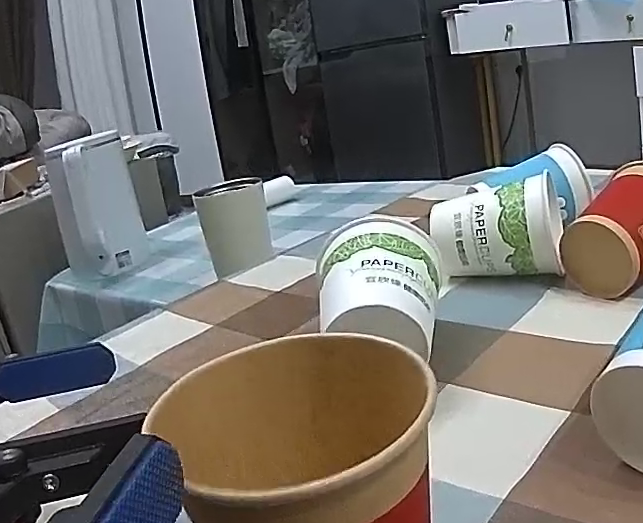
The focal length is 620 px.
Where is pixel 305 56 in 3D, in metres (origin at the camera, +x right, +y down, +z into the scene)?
(-0.089, -0.884, 2.563)

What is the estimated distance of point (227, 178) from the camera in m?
3.196

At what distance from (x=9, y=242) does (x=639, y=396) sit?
114.0cm

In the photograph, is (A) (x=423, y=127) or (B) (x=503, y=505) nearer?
(B) (x=503, y=505)

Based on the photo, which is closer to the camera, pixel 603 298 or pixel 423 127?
pixel 603 298

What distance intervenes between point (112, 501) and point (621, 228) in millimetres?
318

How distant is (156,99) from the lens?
324.1 cm

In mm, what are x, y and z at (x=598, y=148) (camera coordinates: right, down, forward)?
(1057, -446, 2170)

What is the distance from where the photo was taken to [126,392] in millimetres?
357

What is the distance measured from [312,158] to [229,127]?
57.6 cm

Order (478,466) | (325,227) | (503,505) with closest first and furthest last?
1. (503,505)
2. (478,466)
3. (325,227)

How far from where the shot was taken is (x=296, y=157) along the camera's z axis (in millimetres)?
2817

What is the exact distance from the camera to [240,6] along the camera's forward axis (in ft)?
8.893

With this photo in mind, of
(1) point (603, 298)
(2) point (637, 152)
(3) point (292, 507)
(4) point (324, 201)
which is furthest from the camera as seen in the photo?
(2) point (637, 152)

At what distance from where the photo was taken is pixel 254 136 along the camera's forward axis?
296.8cm

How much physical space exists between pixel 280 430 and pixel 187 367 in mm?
208

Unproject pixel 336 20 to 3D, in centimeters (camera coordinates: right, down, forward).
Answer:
(3.4, -93.2, 225.7)

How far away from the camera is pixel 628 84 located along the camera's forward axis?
1.999 m

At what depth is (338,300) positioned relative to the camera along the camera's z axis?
0.965 feet

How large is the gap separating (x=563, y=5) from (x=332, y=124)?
1.051 metres

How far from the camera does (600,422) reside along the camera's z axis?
0.675 ft

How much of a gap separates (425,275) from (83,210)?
2.388 feet
